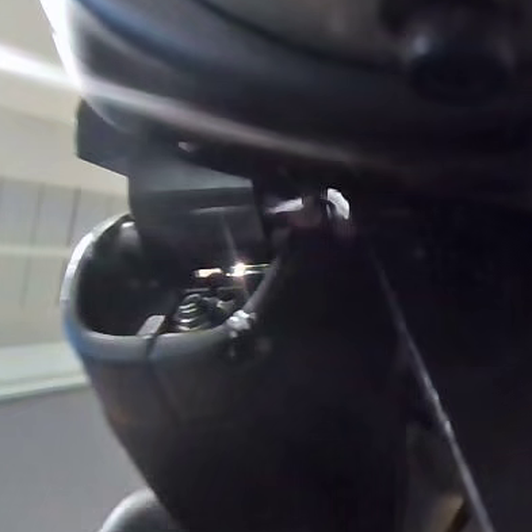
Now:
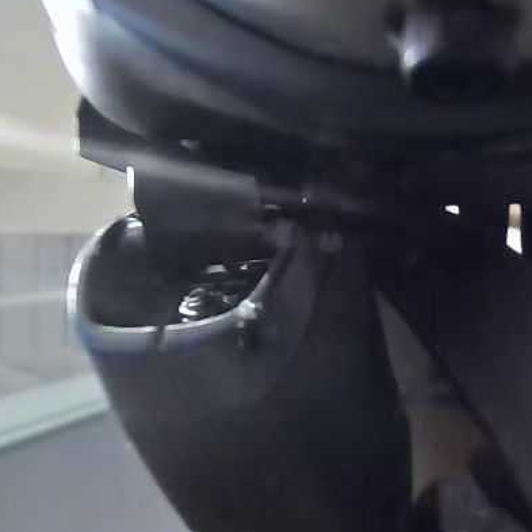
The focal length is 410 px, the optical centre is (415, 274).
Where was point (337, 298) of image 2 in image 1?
moved
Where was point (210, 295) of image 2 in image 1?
on the gripper
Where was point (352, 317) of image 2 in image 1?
moved
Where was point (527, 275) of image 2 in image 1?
moved
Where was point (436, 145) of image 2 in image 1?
on the gripper
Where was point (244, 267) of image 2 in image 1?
moved
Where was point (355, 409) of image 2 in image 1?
moved
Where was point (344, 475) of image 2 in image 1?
moved
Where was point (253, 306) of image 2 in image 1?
moved
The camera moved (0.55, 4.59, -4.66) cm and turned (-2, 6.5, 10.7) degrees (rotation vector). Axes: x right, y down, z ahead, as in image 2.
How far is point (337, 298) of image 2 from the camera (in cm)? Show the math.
In image 1: it moved, so can't triangulate
Estimated depth ≈ 6.0 cm
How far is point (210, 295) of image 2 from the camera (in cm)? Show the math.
In image 1: it moves with the camera, so can't triangulate
Estimated depth ≈ 6.0 cm
